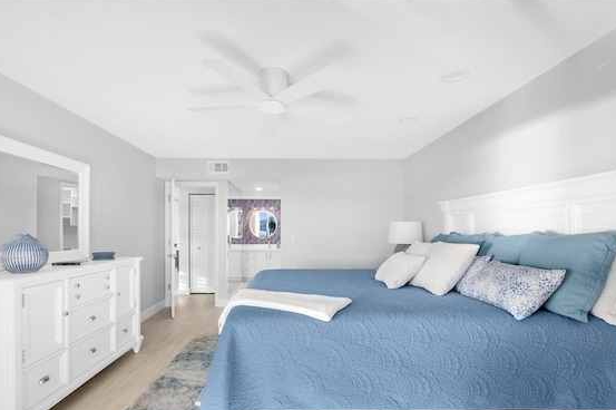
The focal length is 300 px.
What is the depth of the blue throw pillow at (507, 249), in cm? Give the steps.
Endpoints: (479, 253), (530, 235)
Real size ≈ 38.4 cm
Size in pixels = √((530 - 479)² + (253 - 235)²) = 54 px
Distance from the camera = focal length × real size / size in pixels = 300 × 38.4 / 54 = 213.3 cm
